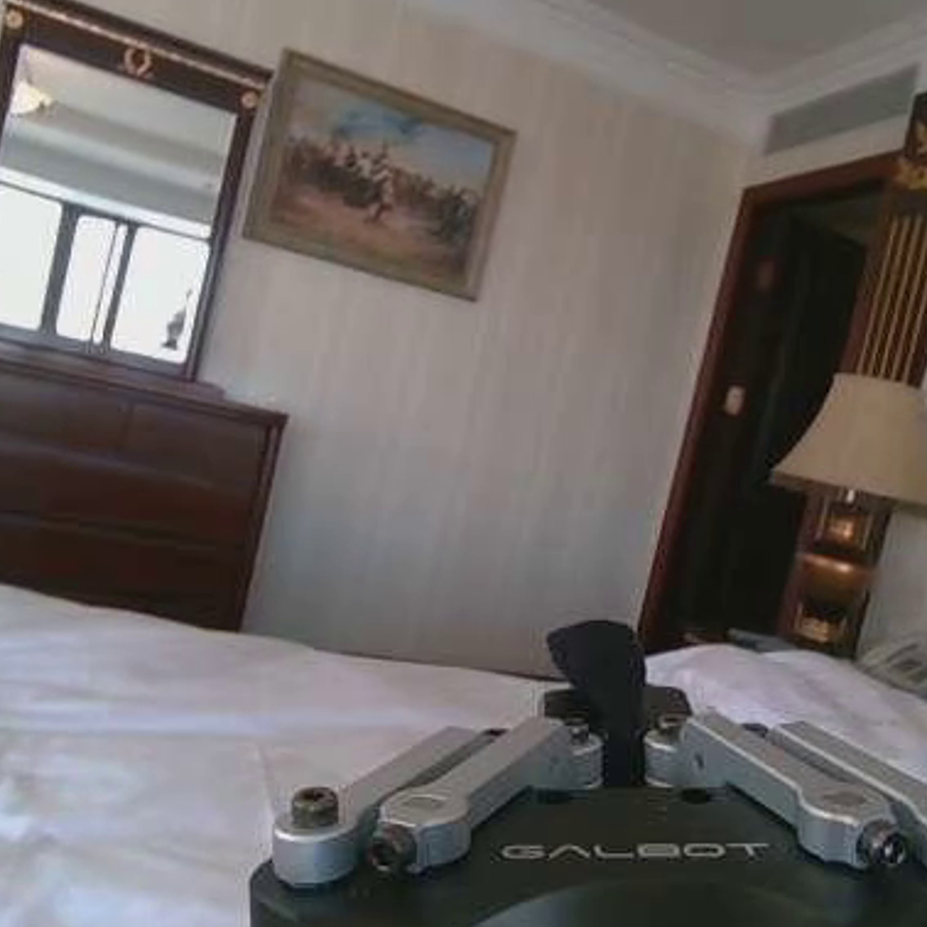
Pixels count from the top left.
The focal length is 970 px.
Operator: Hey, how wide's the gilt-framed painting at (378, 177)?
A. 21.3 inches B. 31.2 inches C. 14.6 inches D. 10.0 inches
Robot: B. 31.2 inches
